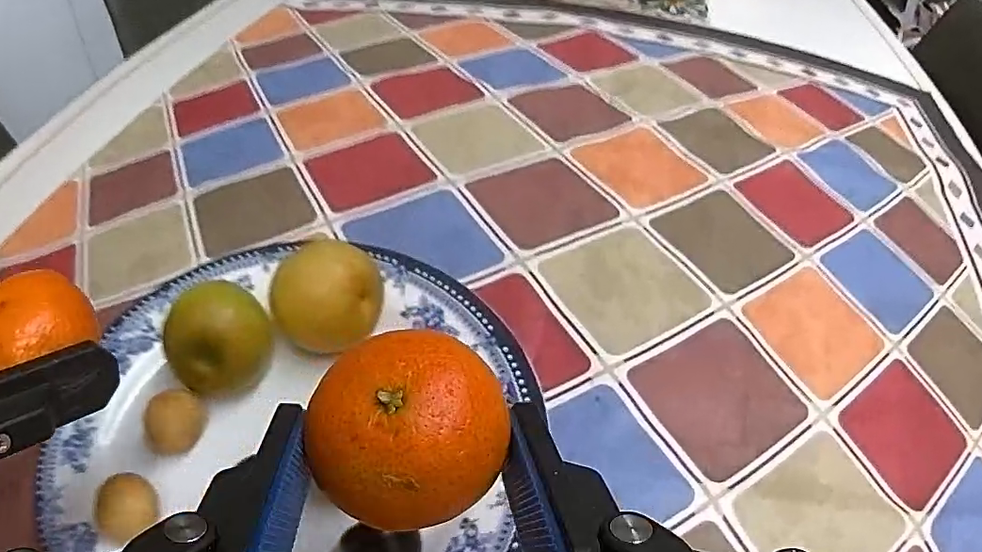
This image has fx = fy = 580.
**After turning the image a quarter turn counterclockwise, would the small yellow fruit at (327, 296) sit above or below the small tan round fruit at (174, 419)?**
above

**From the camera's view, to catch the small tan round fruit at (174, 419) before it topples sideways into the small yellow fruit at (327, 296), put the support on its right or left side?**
right

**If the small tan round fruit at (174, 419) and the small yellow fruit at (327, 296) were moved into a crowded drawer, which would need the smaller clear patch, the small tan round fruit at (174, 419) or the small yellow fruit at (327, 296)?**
the small tan round fruit

